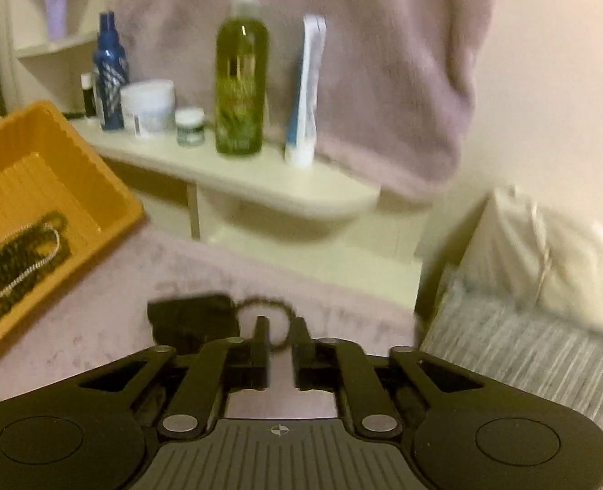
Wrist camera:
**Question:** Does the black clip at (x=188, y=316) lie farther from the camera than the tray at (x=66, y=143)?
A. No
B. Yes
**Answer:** A

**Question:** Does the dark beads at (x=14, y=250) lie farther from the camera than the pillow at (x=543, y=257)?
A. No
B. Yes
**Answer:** B

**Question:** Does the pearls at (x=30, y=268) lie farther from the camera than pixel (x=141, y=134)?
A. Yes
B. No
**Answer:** B

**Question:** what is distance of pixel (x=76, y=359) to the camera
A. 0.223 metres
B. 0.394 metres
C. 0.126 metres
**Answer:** A

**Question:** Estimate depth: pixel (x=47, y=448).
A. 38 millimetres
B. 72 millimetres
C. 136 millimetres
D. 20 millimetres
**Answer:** A

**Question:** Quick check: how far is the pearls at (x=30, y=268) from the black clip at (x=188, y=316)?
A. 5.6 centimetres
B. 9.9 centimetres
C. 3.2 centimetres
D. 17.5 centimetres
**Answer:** D

